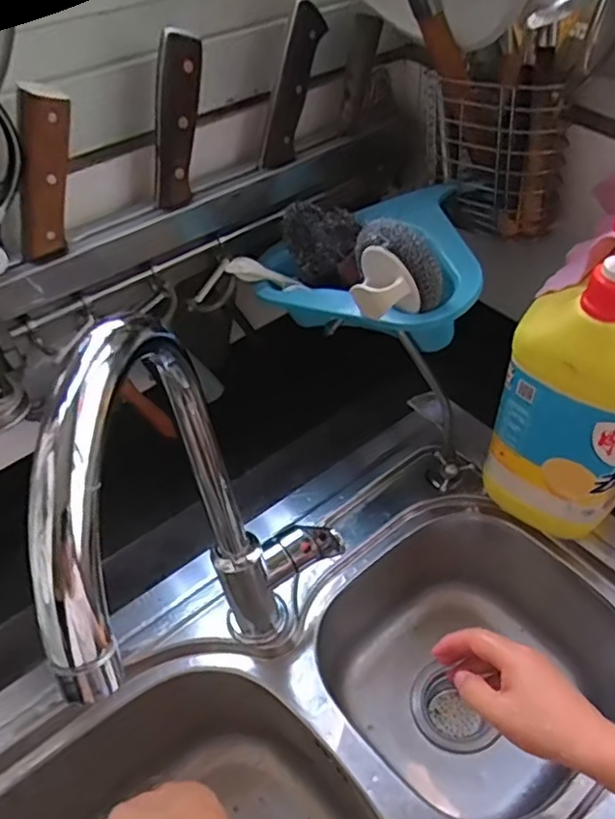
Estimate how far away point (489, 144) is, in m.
0.564
